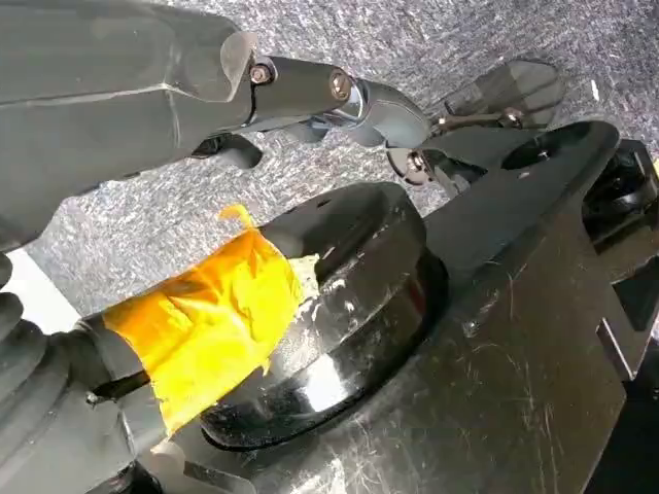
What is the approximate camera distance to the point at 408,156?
395mm

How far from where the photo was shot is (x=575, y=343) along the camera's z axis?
135 mm

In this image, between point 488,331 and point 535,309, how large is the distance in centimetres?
2.1

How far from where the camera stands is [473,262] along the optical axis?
132 millimetres

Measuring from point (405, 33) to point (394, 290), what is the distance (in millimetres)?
329

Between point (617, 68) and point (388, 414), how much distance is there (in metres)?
0.360

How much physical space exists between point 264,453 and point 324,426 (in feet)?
0.060

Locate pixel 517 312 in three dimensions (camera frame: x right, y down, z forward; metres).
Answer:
(0.052, 0.018, 0.123)

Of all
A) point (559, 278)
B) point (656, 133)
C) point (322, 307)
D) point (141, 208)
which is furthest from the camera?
point (141, 208)

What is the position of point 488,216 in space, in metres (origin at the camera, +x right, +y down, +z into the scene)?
(0.056, -0.011, 0.157)

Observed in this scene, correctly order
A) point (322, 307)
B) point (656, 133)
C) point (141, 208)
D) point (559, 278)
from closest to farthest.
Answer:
point (322, 307) → point (559, 278) → point (656, 133) → point (141, 208)

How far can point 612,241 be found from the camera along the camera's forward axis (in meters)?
0.155

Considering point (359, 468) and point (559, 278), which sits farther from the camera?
point (559, 278)

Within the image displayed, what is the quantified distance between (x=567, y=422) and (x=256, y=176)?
0.396 metres

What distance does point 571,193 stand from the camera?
14.4cm

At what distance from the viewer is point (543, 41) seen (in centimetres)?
34.8

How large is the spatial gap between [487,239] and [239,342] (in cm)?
8.7

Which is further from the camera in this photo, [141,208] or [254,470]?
[141,208]

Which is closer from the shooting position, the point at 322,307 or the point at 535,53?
the point at 322,307

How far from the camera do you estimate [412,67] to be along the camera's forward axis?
384 mm

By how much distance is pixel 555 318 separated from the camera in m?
0.131

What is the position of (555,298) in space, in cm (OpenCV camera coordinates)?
(6.7, 1.6, 13.2)

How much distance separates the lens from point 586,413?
0.442 ft
